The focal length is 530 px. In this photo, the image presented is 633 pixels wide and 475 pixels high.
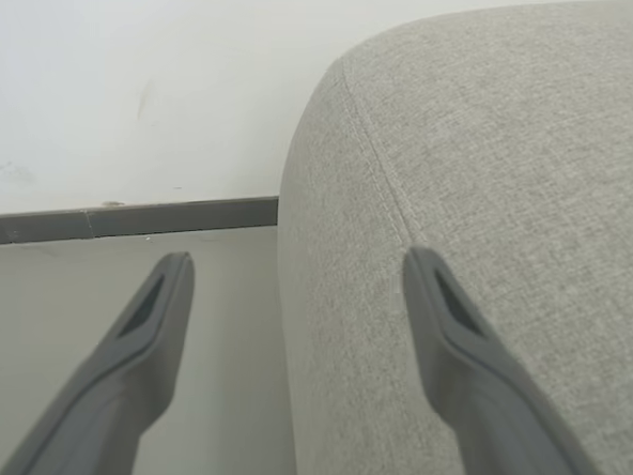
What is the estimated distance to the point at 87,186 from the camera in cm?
67.6

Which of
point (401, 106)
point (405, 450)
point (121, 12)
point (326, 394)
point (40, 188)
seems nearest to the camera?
point (405, 450)

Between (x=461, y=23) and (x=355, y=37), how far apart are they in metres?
0.326

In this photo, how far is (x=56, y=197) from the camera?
26.67 inches

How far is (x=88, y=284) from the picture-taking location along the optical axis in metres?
0.650

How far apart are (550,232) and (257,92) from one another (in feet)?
1.696

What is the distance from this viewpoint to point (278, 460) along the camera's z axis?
477 millimetres

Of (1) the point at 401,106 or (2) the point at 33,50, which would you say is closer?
(1) the point at 401,106

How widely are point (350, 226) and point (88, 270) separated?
21.36 inches

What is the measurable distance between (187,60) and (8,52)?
7.65 inches

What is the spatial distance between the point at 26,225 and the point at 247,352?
1.206 ft

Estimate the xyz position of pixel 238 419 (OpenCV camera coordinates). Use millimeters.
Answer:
(-76, 181, 509)

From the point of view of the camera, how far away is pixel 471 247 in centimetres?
17.2

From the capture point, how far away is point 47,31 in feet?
1.836

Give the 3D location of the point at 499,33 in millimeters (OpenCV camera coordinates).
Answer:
(89, -99, 275)

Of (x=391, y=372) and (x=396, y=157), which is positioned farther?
(x=396, y=157)

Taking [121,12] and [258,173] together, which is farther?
[258,173]

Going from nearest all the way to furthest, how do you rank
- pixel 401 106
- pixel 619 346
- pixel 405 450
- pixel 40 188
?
pixel 619 346 < pixel 405 450 < pixel 401 106 < pixel 40 188

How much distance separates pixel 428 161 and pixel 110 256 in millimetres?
582

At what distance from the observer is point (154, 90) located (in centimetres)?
61.4

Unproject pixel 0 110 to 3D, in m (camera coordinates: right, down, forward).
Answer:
(-0.367, -0.149, 0.600)

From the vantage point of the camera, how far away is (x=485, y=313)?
0.155 m

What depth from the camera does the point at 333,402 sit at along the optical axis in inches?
7.97
